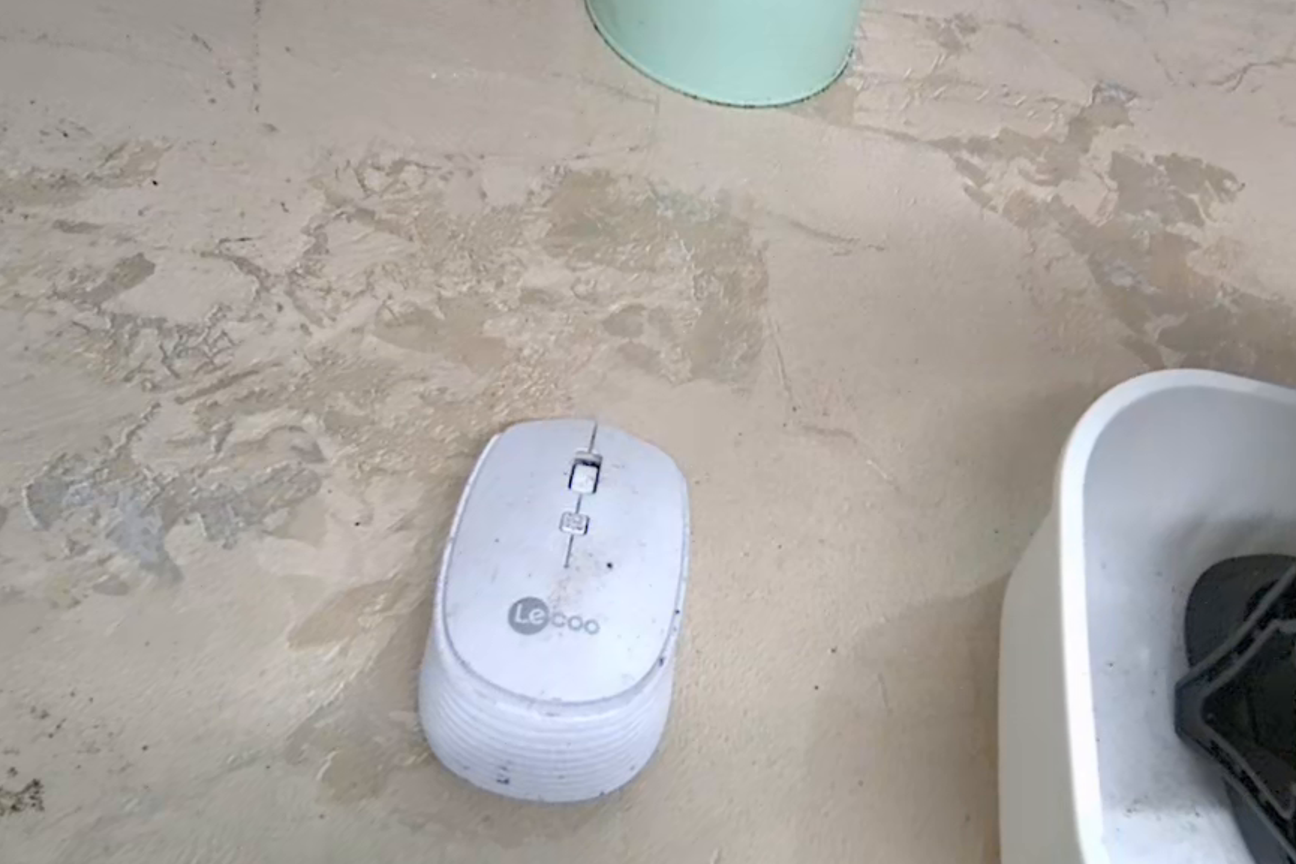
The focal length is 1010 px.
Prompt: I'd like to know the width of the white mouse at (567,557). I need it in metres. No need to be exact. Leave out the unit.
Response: 0.05

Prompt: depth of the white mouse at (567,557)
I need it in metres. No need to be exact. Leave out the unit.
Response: 0.23

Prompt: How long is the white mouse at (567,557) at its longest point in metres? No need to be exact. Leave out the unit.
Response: 0.09

